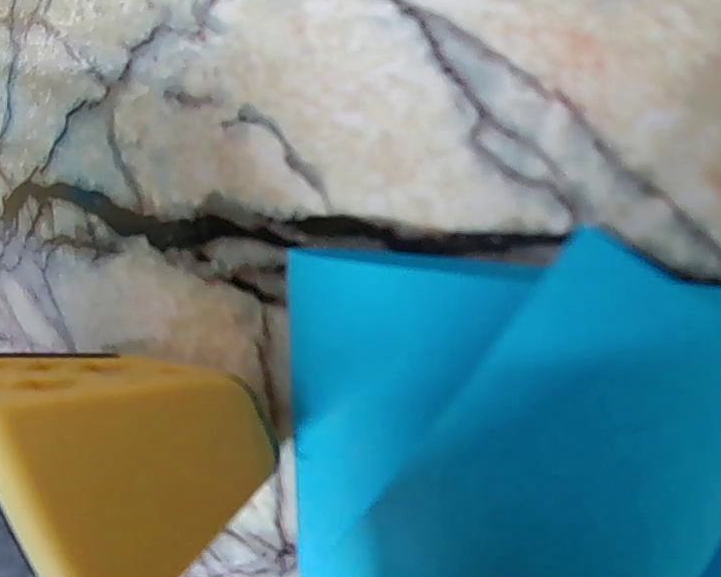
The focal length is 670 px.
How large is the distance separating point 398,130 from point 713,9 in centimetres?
4.3

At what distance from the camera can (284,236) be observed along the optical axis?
0.099 meters

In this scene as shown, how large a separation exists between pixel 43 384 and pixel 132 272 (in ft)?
0.147

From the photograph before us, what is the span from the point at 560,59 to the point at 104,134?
9.5cm

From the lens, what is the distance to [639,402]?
0.205ft

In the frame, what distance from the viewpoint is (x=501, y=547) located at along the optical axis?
0.073m

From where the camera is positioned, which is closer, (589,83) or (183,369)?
(589,83)

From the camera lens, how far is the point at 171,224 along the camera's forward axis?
11.6cm

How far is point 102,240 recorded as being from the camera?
132mm

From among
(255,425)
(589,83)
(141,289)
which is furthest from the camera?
(141,289)

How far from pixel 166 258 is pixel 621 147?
81 millimetres

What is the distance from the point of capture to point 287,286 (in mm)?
100

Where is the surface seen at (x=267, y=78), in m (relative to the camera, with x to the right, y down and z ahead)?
(-0.014, -0.032, 0.099)

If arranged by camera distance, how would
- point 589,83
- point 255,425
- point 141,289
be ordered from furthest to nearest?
point 141,289 → point 255,425 → point 589,83

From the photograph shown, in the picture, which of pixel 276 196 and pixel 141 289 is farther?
pixel 141 289

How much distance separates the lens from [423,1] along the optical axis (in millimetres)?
81

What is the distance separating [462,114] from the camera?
7.9 cm

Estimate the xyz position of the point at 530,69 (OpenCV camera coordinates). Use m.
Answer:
(0.019, -0.026, 0.073)

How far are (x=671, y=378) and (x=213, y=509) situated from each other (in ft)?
0.191

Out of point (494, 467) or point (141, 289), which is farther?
point (141, 289)

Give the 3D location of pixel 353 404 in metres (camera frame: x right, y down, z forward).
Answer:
(-0.001, 0.016, 0.090)

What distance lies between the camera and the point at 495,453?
7.3 centimetres

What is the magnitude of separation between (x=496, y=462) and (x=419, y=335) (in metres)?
0.018
